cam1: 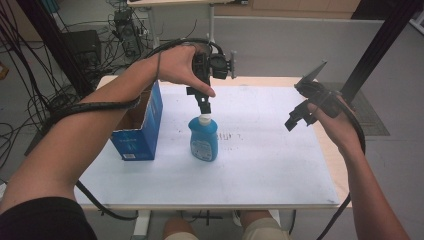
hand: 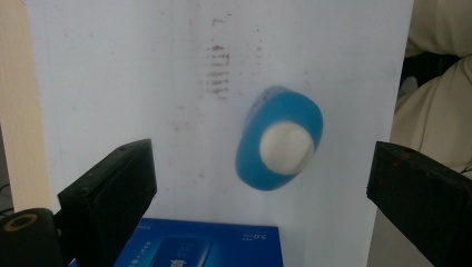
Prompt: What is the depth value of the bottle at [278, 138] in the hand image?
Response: 145 mm

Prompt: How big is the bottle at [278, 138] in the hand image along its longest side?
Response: 79 mm

